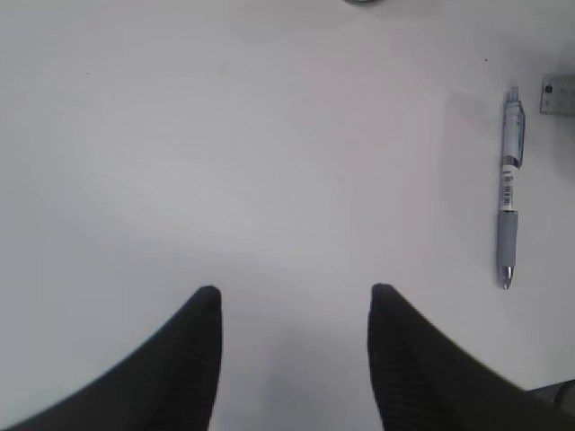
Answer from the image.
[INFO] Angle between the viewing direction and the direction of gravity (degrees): 8 degrees
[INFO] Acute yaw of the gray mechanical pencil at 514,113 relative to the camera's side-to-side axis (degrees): 83 degrees
